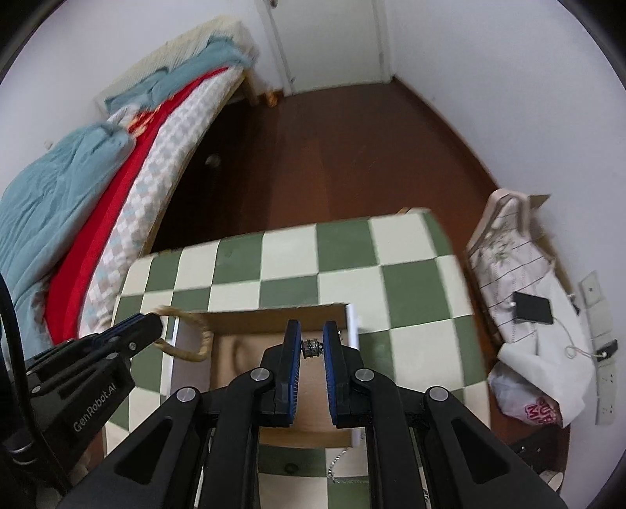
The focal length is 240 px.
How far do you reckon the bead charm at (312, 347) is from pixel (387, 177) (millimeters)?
1021
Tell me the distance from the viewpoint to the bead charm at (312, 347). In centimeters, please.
12.7
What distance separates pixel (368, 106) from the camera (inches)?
54.4
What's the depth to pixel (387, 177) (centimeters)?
98.8
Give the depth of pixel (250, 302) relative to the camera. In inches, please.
11.8
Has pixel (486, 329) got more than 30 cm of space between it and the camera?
Yes.
